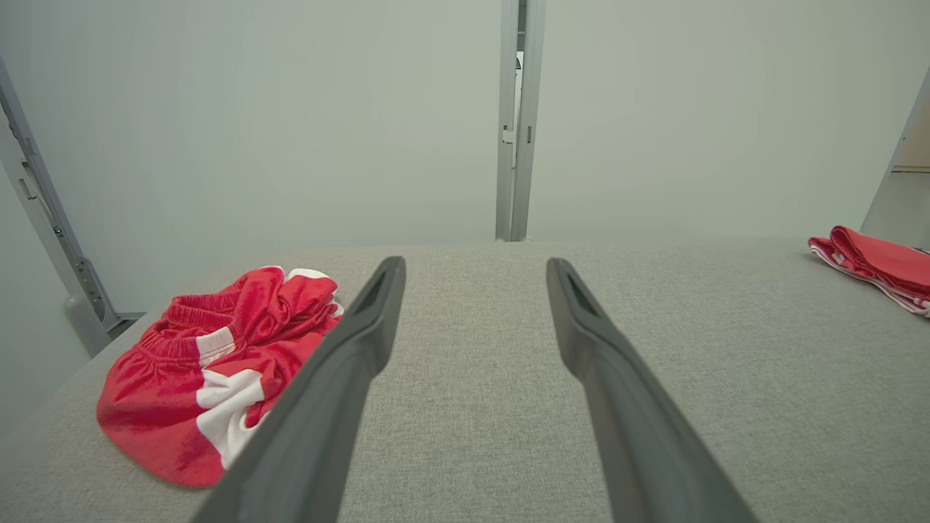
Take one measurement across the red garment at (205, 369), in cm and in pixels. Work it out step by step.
Physical size ≈ 17.6 cm
Opposite edges: (137, 461), (280, 269)
Apparent size = √((280 - 137)² + (461 - 269)²) = 239 px
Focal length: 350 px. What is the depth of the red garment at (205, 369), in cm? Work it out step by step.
Distance from the camera = focal length · physical size / apparent size = 350 · 17.6 / 239 = 25.8 cm
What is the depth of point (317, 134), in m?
0.74
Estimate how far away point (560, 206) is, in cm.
83.8
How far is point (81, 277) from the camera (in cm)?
82.5
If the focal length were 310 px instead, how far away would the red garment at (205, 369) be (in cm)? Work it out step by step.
Distance from the camera = focal length · physical size / apparent size = 310 · 17.6 / 239 = 22.8 cm
